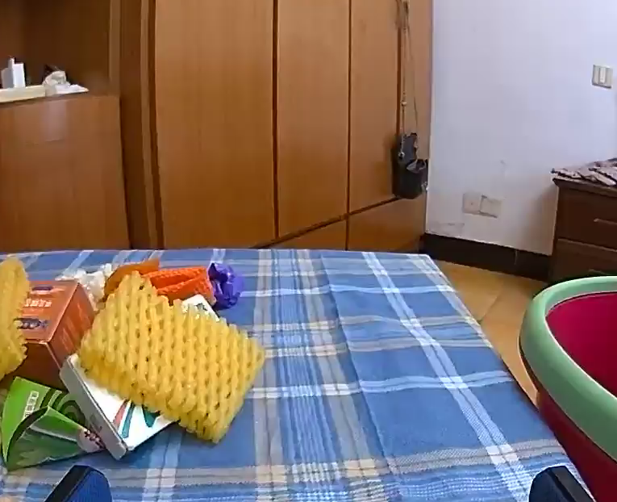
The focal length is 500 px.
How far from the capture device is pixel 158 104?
938mm

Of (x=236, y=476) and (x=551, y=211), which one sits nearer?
(x=236, y=476)

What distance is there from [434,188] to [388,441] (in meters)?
2.210

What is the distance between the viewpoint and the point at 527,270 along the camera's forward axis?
2131 mm

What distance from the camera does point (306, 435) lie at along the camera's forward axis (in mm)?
219

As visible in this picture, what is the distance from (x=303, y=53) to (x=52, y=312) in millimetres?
1221

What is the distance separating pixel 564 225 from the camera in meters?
1.691

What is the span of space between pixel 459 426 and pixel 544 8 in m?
2.206

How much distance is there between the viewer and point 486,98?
2078 mm

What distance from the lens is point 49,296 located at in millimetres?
252

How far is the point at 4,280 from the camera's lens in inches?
9.31

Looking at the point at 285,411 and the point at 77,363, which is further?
the point at 285,411

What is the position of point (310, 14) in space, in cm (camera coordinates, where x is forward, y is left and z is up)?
(130.8, 0.0, 67.6)

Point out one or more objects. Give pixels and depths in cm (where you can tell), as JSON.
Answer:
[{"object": "orange carton", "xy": [58, 324], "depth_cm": 23.7}, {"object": "purple wrapper", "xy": [225, 283]}, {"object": "small white box", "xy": [110, 412], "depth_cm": 19.2}, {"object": "green packet", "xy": [34, 420], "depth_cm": 18.7}]

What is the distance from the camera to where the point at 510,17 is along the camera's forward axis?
1.924 meters

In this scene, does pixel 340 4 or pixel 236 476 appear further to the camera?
pixel 340 4

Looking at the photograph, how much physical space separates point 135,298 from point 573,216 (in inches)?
70.83

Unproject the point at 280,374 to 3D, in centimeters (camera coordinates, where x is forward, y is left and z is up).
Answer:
(27.3, 1.6, -6.9)
